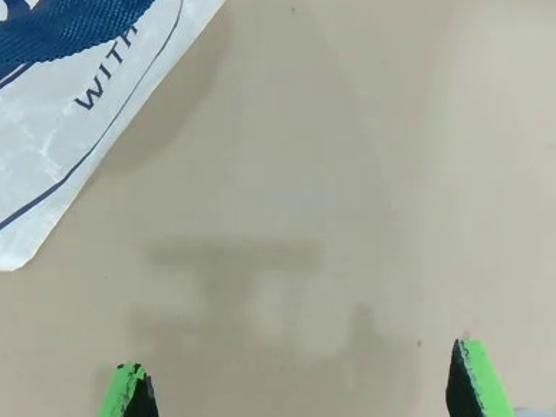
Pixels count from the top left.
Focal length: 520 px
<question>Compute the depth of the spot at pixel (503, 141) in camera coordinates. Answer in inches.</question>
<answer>12.3 inches.</answer>
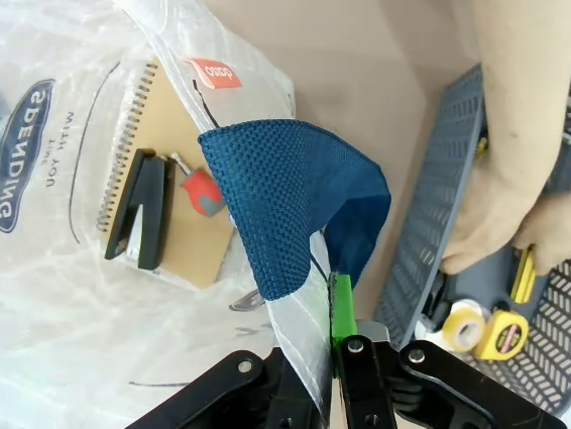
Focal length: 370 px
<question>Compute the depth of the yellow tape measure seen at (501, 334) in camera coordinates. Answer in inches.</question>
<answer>13.7 inches.</answer>
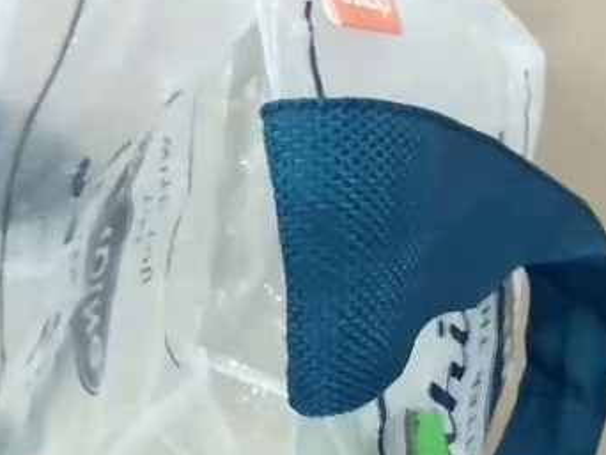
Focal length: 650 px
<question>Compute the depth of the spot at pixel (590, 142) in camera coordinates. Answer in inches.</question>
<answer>13.9 inches.</answer>
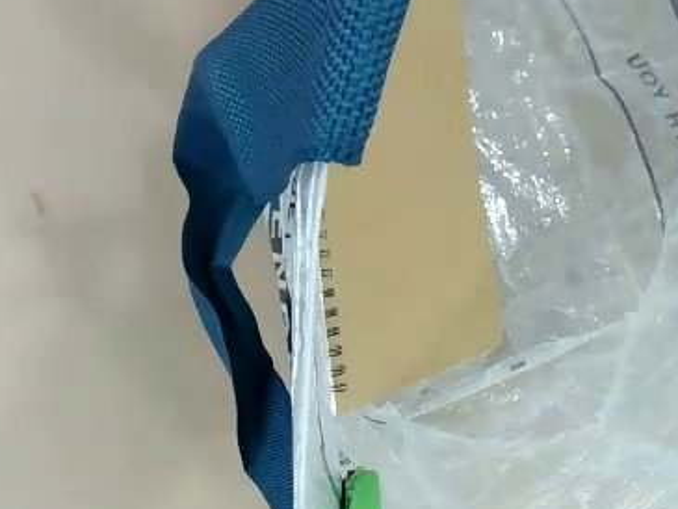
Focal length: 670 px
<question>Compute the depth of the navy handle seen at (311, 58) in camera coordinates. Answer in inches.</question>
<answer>4.5 inches.</answer>
